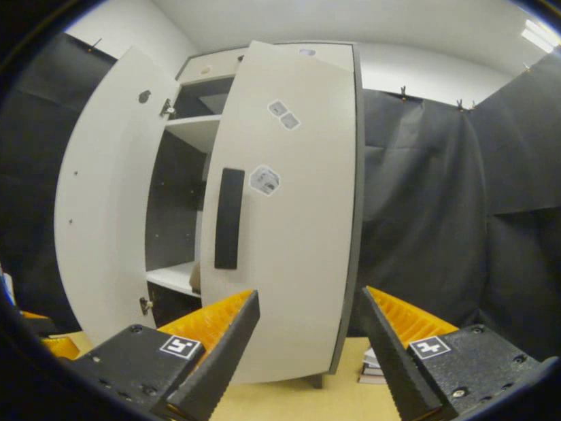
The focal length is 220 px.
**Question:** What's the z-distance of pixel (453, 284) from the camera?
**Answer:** Its depth is about 73.4cm.

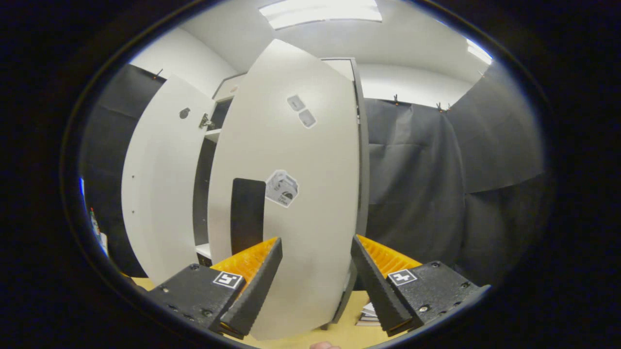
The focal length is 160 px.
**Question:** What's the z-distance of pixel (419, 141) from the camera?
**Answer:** Its depth is about 76.2cm.

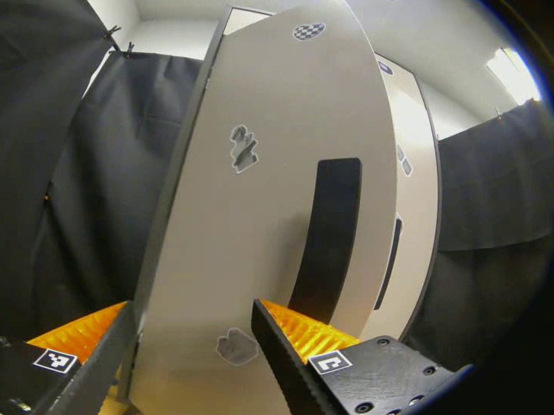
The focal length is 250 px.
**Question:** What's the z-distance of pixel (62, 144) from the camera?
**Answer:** Its depth is about 58.4cm.

